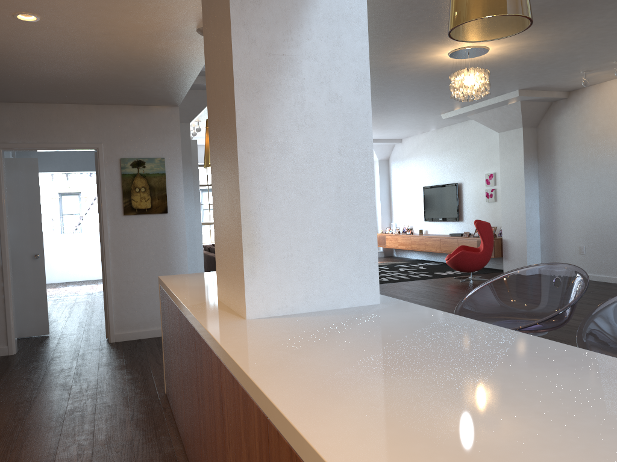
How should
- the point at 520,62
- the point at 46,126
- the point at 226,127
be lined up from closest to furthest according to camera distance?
the point at 226,127 → the point at 46,126 → the point at 520,62

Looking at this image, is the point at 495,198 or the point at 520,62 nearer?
the point at 520,62

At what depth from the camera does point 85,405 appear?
3.74 m

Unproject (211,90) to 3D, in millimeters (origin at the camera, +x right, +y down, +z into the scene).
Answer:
(-463, -669, 2541)

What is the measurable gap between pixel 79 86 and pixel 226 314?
3479mm

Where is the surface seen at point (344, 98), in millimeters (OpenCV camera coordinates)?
(152, -563, 2266)

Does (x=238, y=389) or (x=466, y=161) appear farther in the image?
(x=466, y=161)

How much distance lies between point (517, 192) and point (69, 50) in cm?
771

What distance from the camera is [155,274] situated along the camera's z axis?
5.79m

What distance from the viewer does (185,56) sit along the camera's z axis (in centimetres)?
406

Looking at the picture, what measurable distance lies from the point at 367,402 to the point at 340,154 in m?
1.31

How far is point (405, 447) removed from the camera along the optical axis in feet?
3.06

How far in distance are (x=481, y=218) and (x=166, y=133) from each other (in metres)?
7.06

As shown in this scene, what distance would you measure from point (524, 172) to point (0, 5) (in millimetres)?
8207

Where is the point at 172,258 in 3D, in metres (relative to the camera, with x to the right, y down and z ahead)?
(-1.49, 0.30, 5.85)

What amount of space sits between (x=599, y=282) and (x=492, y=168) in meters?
3.11

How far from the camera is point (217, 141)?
2.46 m

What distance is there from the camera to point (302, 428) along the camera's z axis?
3.40 feet

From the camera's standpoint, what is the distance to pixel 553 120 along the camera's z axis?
29.1ft

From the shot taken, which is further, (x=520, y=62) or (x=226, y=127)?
(x=520, y=62)

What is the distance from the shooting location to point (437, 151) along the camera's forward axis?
473 inches

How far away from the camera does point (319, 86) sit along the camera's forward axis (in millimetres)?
2226

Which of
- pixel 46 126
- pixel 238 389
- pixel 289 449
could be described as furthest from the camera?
pixel 46 126
